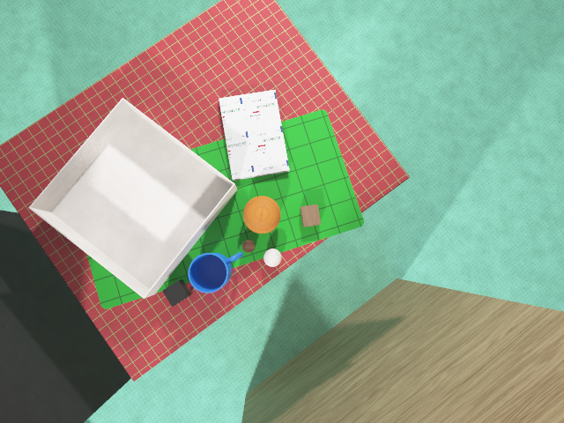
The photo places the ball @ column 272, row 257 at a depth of 0.875 meters.
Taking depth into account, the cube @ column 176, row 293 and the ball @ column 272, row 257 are 0.215 meters apart.
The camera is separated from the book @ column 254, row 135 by 0.926 meters.
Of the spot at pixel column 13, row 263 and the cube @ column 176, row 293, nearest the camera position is the cube @ column 176, row 293.
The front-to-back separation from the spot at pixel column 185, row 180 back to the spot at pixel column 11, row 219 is 0.289 meters.
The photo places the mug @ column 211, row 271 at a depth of 0.902 meters.
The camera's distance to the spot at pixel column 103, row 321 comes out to 0.887 meters.
